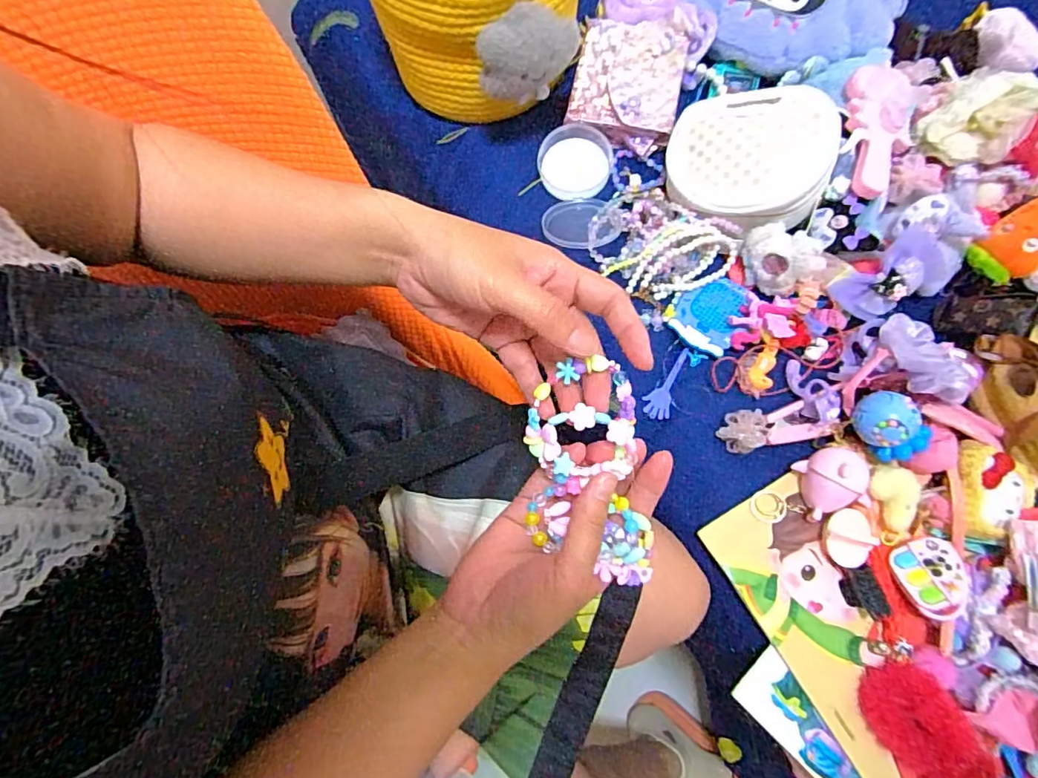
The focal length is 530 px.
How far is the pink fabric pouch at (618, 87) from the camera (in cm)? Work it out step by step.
Endpoints: (666, 23), (635, 152)
True span: about 14.9 cm
Apparent span = sqrt((666 - 635)^2 + (152 - 23)^2) = 133 px
Depth = focal length * true span / apparent span = 530 * 14.9 / 133 = 59.4 cm
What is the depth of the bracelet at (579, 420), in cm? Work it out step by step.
Endpoints: (572, 359), (573, 495)
True span: about 7.5 cm
Apparent span = sqrt((573 - 572)^2 + (495 - 359)^2) = 136 px
Depth = focal length * true span / apparent span = 530 * 7.5 / 136 = 29.2 cm
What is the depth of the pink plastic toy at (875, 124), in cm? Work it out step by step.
Endpoints: (878, 65), (878, 197)
True span: about 12.8 cm
Apparent span = 197 - 65 = 132 px
Depth = focal length * true span / apparent span = 530 * 12.8 / 132 = 51.4 cm
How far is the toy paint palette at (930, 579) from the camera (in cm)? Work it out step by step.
Endpoints: (913, 539), (954, 620)
True span: about 7.7 cm
Apparent span = sqrt((954 - 913)^2 + (620 - 539)^2) = 91 px
Depth = focal length * true span / apparent span = 530 * 7.7 / 91 = 44.8 cm
